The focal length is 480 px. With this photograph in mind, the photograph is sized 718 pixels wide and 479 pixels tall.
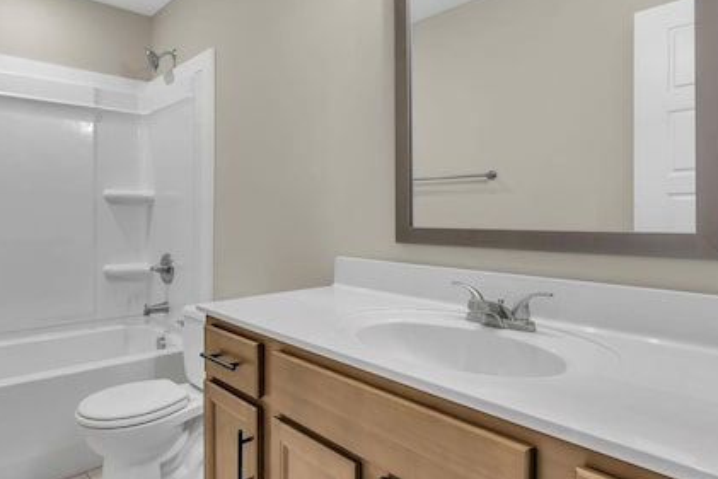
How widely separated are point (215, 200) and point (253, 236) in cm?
37

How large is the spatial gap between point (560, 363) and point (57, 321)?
2686 mm

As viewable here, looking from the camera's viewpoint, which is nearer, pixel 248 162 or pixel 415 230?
pixel 415 230

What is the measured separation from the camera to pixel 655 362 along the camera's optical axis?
917mm

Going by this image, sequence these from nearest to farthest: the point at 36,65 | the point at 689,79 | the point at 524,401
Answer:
the point at 524,401, the point at 689,79, the point at 36,65

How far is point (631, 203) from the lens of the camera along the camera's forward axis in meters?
1.12

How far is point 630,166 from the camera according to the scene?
113 centimetres

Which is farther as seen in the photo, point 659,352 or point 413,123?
point 413,123

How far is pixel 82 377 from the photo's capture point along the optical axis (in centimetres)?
204

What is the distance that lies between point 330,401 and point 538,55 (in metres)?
0.97

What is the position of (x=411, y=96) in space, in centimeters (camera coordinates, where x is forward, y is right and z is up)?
(148, 15, 44)

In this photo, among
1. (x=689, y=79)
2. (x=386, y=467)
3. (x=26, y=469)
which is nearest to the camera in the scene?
(x=386, y=467)

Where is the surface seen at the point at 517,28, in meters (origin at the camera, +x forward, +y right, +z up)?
(1.28, 0.40, 0.55)

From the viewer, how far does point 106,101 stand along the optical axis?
2.74m

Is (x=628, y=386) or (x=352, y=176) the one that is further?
(x=352, y=176)

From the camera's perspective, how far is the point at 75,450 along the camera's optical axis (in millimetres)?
2018

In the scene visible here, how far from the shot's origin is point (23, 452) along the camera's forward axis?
1.87 m

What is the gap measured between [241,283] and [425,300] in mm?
1040

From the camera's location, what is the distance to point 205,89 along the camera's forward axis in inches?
91.6

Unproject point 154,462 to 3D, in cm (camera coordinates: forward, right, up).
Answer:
(181, -81, -87)

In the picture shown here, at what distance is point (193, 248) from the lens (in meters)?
2.46

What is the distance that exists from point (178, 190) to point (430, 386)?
2223mm

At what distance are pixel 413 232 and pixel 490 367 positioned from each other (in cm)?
47
